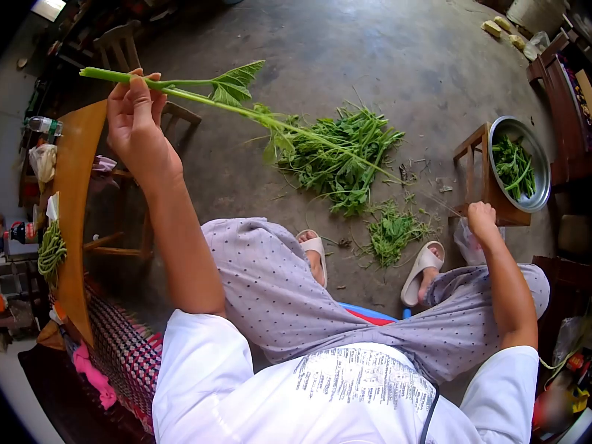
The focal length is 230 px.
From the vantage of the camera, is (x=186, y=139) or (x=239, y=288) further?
(x=186, y=139)

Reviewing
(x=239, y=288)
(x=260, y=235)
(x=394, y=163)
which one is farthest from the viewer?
(x=394, y=163)

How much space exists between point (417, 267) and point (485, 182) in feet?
1.209

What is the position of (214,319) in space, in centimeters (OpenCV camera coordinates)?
(-11.7, 13.9, 29.1)

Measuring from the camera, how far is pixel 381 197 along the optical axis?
787mm

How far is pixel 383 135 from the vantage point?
730 mm

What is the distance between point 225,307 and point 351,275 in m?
0.540

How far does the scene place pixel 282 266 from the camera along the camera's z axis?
0.413 m

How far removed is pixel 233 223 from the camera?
375 millimetres

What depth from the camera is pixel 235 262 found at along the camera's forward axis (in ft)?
1.159

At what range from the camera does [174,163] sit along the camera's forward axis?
204 mm

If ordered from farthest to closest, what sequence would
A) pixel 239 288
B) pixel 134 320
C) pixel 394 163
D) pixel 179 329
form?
pixel 134 320
pixel 394 163
pixel 239 288
pixel 179 329

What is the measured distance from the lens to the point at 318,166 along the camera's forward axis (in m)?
0.782

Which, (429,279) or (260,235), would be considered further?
(429,279)

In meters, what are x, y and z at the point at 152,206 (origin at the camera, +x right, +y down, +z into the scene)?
(-0.144, -0.016, 0.197)

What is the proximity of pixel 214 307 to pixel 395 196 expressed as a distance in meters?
0.702

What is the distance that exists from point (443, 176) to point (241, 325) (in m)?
0.821

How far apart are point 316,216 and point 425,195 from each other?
0.412 meters

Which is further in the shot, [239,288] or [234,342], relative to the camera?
[239,288]

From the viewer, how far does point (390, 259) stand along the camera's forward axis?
756 mm

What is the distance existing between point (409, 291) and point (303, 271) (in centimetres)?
46.0

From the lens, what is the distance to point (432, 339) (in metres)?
0.333

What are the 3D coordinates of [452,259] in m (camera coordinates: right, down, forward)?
(0.582, 0.141, 0.694)
